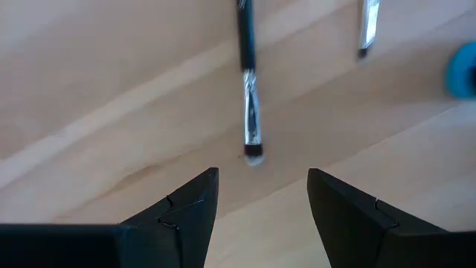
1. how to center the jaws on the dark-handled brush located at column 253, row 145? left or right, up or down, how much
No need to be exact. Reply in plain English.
2 mm left and 1 mm up, then it's aligned.
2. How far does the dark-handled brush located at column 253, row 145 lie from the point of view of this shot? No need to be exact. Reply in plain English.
Roughly 144 mm.
